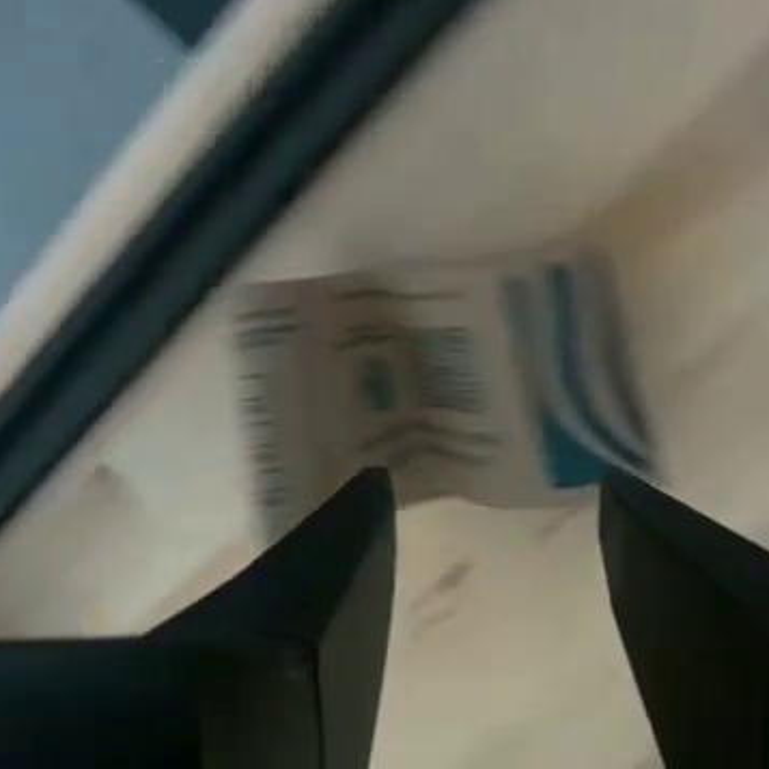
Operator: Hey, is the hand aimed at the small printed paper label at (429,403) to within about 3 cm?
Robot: Yes.
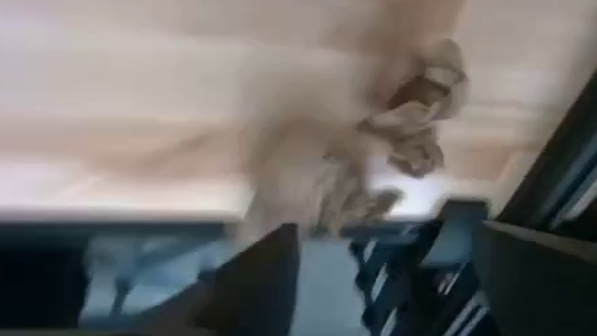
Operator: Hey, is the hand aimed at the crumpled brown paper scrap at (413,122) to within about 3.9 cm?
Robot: Yes.
